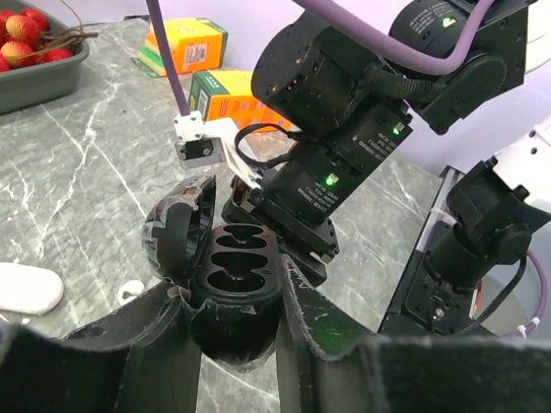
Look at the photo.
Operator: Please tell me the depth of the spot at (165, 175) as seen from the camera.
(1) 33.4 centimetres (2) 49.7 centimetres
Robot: 2
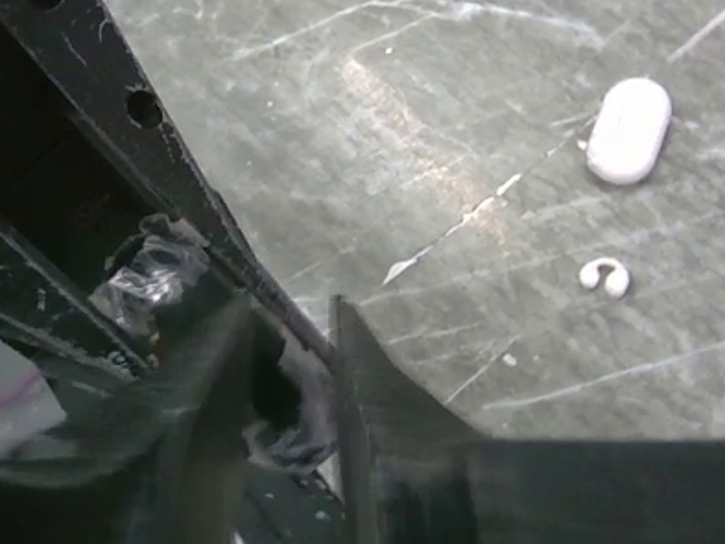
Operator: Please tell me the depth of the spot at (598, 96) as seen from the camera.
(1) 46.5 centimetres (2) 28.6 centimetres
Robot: 1
